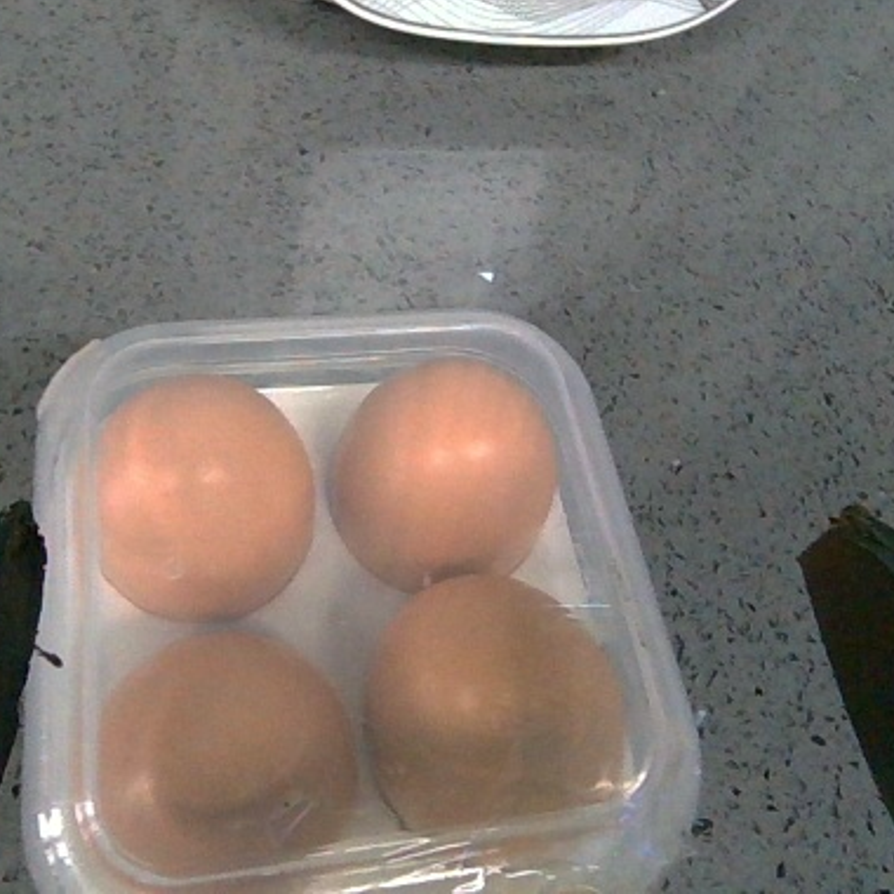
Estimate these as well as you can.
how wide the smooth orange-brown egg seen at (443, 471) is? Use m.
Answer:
Around 0.038 m, I'd say.
